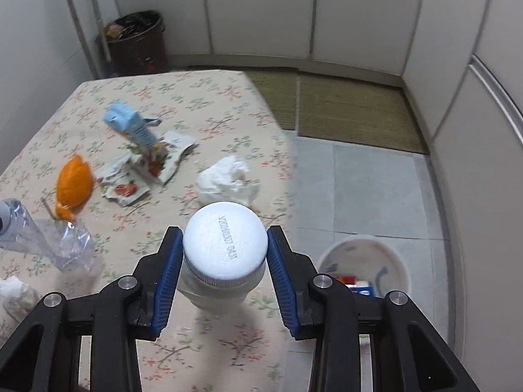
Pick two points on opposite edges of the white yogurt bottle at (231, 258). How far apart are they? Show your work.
Actual span: about 3.5 cm
Edges: (183, 253), (265, 263)
Span in pixels = sqrt((265 - 183)^2 + (263 - 253)^2) = 83 px
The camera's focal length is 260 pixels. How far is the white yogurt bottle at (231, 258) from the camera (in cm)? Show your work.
Distance from the camera = focal length * actual span / span in pixels = 260 * 3.5 / 83 = 11.0 cm
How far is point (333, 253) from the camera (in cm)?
39.2
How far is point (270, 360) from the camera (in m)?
0.227
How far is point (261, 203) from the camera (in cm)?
35.8
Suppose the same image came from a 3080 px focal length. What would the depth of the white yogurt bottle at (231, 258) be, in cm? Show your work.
Distance from the camera = focal length * actual span / span in pixels = 3080 * 3.5 / 83 = 129.9 cm
